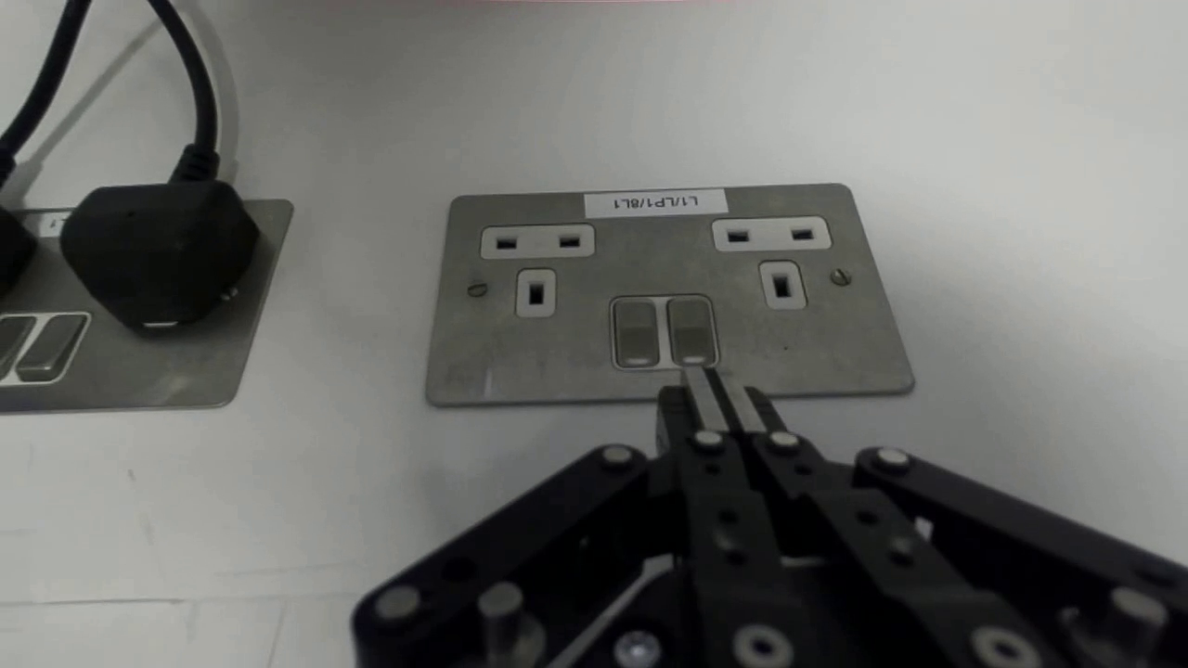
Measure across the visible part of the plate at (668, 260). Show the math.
True span ~ 14.7 cm
Opposite edges: (437, 301), (883, 288)
Apparent span = sqrt((883 - 437)**2 + (301 - 288)**2) = 446 px
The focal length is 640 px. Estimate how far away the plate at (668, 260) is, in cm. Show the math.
Distance from the camera = focal length * true span / apparent span = 640 * 14.7 / 446 = 21.1 cm
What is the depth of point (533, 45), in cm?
28.6
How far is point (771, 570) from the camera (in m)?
0.084
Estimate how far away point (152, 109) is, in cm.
27.1
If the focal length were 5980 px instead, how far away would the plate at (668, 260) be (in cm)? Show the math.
Distance from the camera = focal length * true span / apparent span = 5980 * 14.7 / 446 = 197.1 cm
